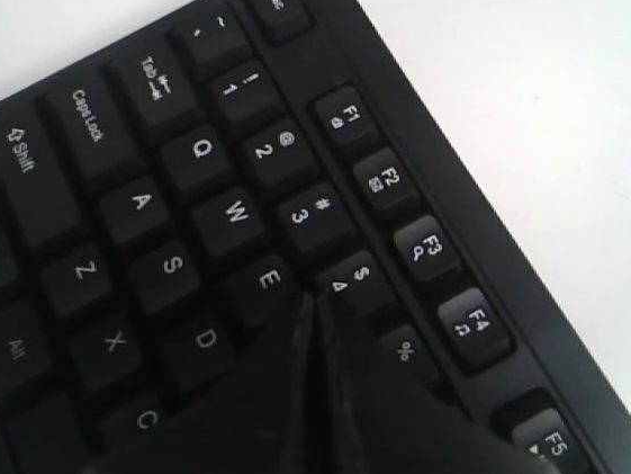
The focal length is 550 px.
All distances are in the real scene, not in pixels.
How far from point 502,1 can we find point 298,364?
0.424 feet

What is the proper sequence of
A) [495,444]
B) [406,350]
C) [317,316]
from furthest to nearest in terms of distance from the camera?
[406,350]
[317,316]
[495,444]

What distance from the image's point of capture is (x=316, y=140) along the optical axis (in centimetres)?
13.7

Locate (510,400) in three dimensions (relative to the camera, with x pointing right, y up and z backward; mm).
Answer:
(41, -35, -122)

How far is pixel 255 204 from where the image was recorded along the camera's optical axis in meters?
0.134

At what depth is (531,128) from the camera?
15.4 cm

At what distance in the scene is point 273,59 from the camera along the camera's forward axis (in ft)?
0.460

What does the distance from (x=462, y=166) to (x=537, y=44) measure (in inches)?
2.08

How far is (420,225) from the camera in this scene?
0.128m

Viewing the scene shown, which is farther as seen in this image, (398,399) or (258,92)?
(258,92)

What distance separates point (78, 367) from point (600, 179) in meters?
0.139

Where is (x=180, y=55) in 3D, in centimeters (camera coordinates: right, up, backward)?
(-3.5, 4.7, -14.2)

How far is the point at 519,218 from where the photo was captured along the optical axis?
0.148 m

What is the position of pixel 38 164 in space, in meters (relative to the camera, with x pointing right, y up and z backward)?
(-0.069, 0.018, -0.138)

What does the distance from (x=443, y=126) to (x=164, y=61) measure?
0.077 m

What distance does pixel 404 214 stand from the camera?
131 millimetres

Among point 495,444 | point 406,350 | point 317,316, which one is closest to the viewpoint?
point 495,444

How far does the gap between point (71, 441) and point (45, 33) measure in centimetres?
11.3

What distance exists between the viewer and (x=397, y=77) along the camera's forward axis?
13.9 centimetres

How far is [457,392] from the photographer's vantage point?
0.123m

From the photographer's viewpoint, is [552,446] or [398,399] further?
[552,446]
